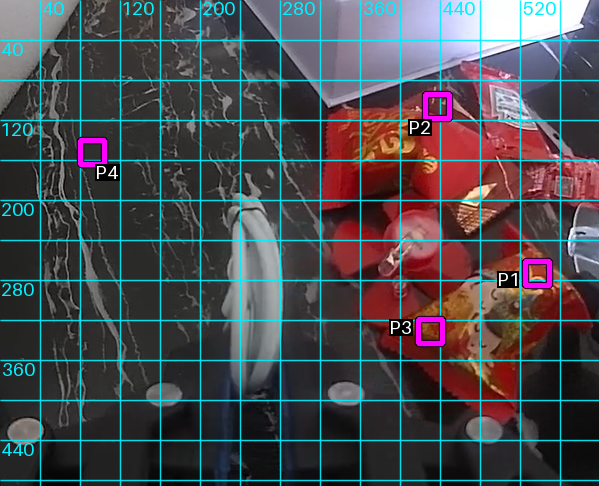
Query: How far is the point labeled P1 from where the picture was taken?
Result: 131 mm
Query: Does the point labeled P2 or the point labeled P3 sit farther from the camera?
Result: the point labeled P2
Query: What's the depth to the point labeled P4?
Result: 195 mm
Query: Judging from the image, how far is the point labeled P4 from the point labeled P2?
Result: 166 mm
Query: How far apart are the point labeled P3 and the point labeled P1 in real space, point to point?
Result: 40 mm
